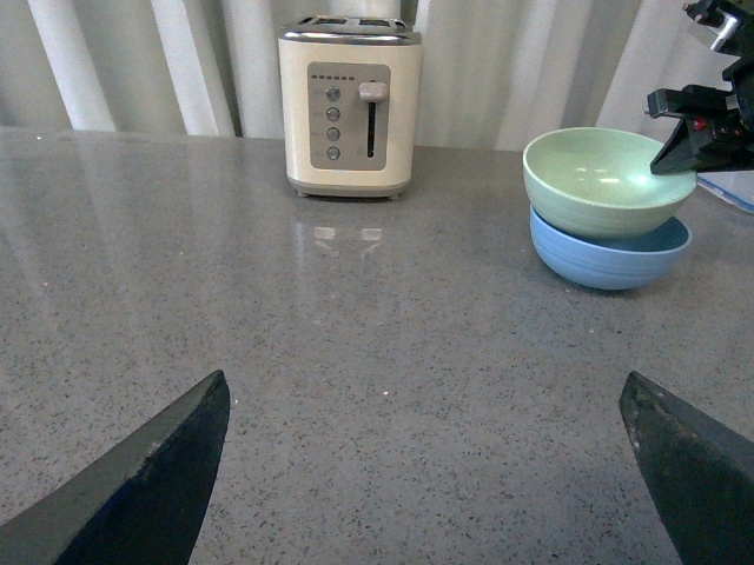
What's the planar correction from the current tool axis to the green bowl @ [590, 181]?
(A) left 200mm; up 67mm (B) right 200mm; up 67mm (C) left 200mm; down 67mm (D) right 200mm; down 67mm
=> (D) right 200mm; down 67mm
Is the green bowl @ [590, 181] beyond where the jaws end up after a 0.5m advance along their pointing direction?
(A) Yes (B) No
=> (B) No
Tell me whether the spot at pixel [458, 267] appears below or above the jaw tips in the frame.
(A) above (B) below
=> (A) above
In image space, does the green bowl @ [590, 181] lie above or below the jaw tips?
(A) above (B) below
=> (A) above
